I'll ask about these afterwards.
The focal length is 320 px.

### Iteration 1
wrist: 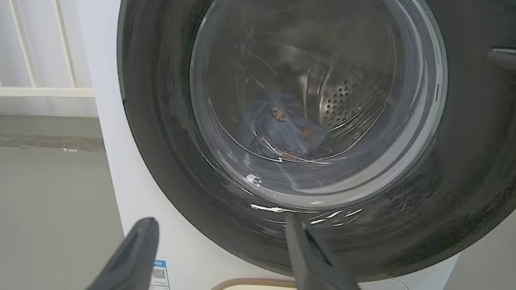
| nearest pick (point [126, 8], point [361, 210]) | Point [126, 8] |
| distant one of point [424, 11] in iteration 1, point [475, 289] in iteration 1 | Point [475, 289] in iteration 1 |

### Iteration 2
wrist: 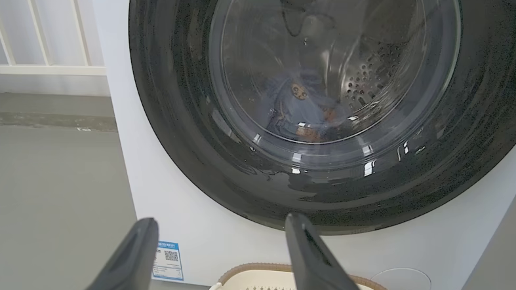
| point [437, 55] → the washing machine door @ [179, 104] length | 310 mm |
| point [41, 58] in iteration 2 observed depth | 1209 mm |
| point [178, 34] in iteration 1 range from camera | 398 mm |
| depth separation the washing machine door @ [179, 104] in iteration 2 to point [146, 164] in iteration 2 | 69 mm |
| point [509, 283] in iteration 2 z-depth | 649 mm |
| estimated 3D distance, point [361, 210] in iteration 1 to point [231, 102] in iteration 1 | 235 mm |
